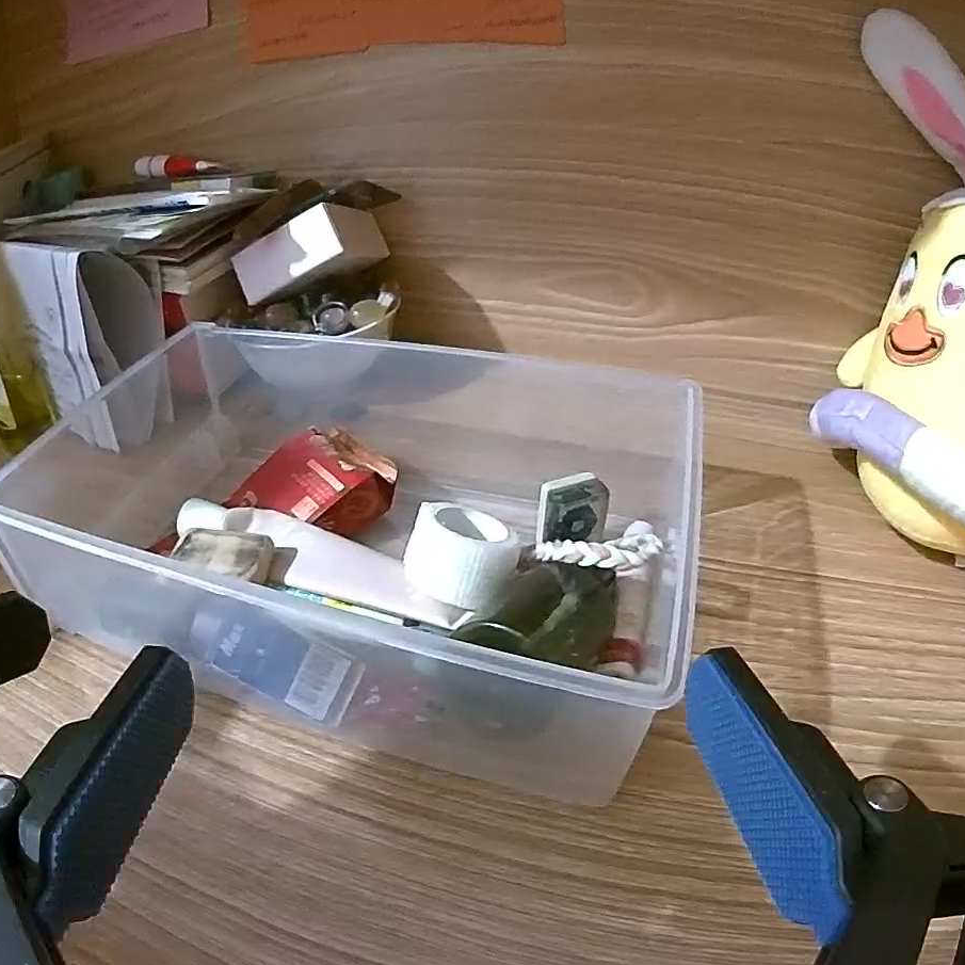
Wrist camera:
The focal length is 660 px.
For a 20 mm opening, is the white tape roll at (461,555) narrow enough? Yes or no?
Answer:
No
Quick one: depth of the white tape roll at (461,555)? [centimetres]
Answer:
Around 22.4 cm
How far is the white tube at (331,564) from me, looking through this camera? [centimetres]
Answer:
Around 25.1 cm
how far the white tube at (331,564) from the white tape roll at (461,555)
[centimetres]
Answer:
Around 5.7 cm
